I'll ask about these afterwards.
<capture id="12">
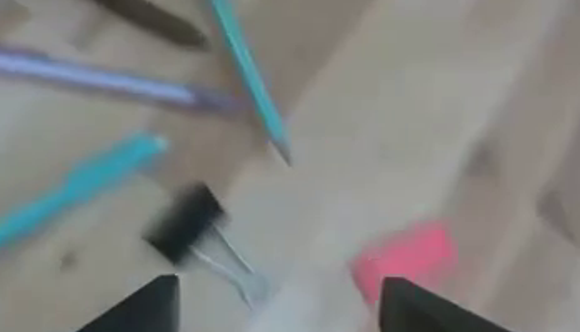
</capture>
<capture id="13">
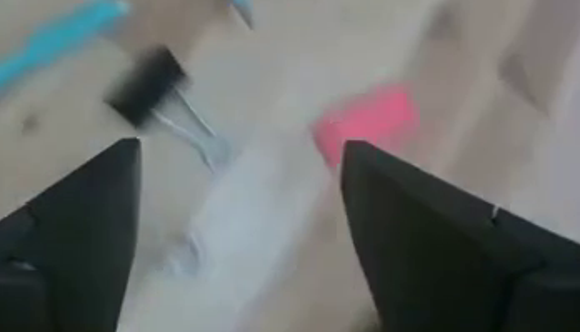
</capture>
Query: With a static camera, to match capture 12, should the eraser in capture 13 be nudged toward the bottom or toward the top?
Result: toward the bottom
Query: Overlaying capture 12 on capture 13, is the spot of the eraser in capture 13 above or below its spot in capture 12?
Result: above
